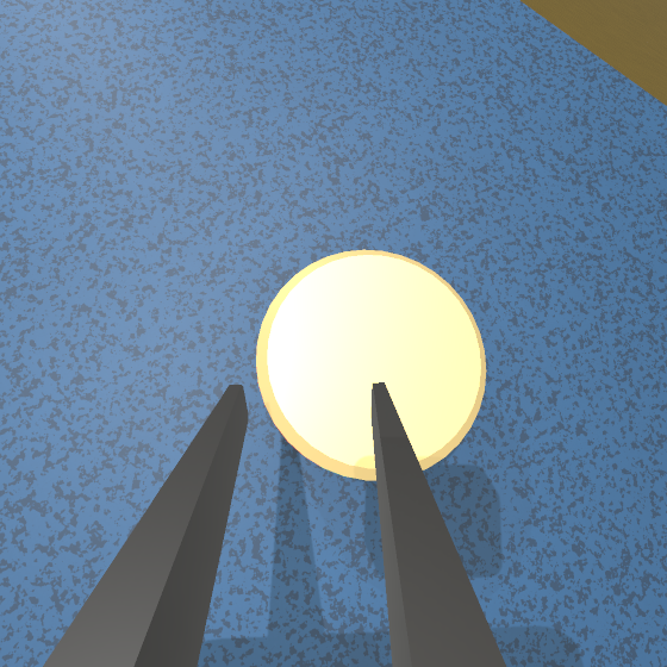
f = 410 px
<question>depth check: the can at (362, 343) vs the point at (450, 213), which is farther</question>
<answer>the point at (450, 213)</answer>
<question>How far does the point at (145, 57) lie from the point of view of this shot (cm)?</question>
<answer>20.7 cm</answer>
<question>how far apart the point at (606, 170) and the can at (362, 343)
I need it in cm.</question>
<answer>18.3 cm</answer>
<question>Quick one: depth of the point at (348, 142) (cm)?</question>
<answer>20.9 cm</answer>
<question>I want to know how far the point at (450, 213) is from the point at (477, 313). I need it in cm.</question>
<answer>5.2 cm</answer>
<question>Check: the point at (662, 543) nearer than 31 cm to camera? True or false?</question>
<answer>true</answer>
